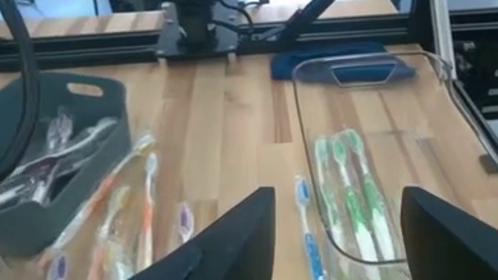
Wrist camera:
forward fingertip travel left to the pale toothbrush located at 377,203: 277 mm
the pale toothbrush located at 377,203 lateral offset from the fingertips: right by 60 mm
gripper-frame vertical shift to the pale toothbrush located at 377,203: down by 159 mm
